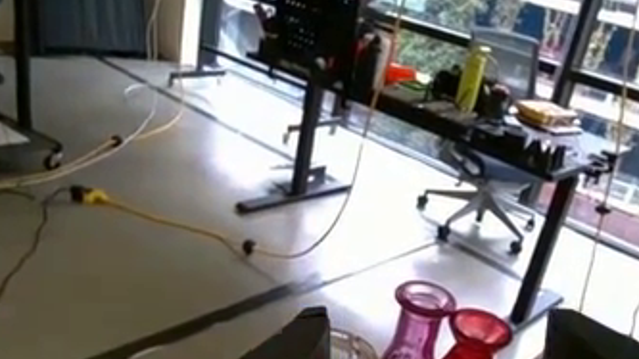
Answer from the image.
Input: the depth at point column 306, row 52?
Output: 266 cm
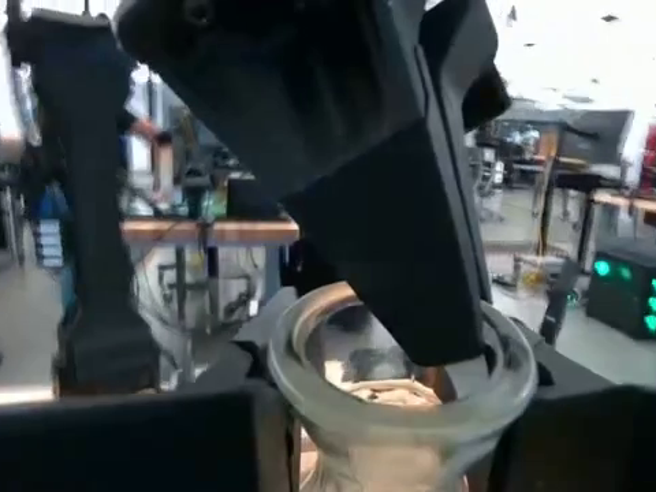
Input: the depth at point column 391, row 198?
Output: 8 cm
